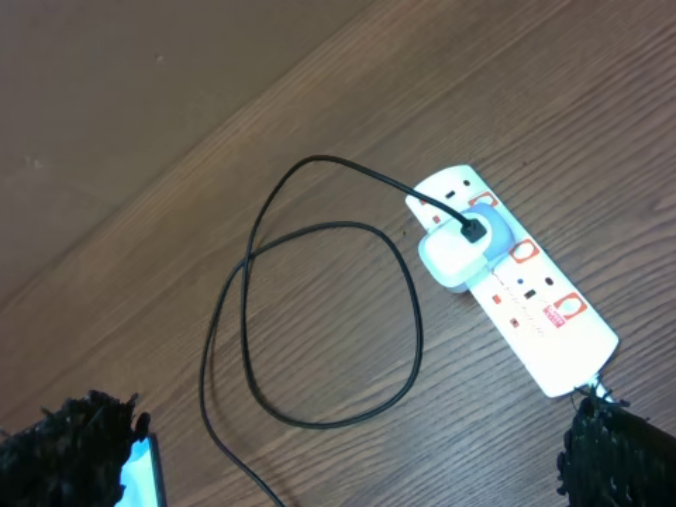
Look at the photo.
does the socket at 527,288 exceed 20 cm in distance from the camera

yes

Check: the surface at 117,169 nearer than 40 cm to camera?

no

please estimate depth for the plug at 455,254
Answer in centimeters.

Roughly 35 cm from the viewpoint.

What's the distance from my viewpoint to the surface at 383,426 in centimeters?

That's 39 cm.

